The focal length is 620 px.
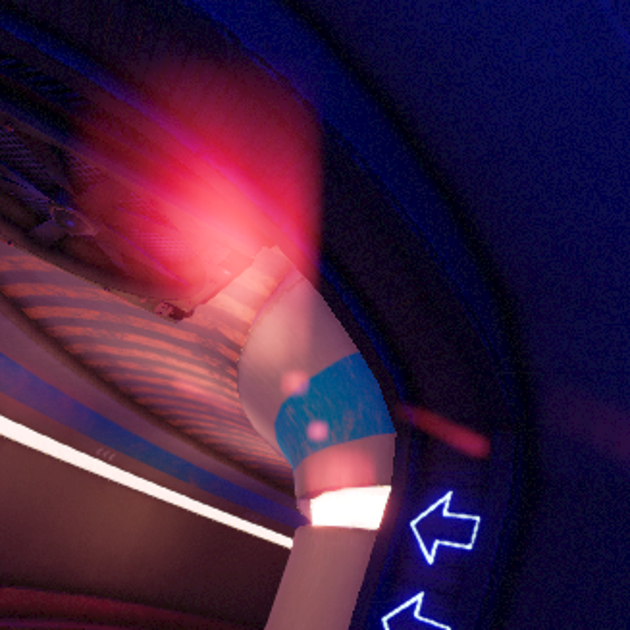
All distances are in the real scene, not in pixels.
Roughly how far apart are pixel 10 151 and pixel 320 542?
9566 millimetres

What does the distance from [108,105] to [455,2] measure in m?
4.57

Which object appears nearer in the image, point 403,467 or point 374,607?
point 374,607

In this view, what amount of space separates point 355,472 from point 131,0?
8.34 meters

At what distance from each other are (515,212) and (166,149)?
4.67 metres

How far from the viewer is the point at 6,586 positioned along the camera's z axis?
27157 millimetres

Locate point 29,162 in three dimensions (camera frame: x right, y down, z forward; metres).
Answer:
(-4.84, -2.46, 10.92)

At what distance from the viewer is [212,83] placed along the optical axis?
769 centimetres

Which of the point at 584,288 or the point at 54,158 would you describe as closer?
the point at 584,288

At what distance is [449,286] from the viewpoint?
7.22 m

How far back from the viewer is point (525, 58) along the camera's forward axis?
5.90m

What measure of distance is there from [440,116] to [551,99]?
4.11ft

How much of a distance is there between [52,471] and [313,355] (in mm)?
22982

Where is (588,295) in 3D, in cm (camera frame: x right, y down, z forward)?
(281, -14, 649)

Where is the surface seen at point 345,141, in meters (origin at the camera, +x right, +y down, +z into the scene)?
(0.32, -1.77, 6.97)

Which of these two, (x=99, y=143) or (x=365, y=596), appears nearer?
(x=365, y=596)

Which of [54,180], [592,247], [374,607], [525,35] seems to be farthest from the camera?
[54,180]

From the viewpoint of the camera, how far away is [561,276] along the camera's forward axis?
6.71 meters

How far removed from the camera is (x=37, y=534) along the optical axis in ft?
95.8

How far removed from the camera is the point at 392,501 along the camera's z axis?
8.91m

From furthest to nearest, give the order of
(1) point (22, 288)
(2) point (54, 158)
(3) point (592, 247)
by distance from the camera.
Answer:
(1) point (22, 288) > (2) point (54, 158) > (3) point (592, 247)

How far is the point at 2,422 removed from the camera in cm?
2651

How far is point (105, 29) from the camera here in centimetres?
766
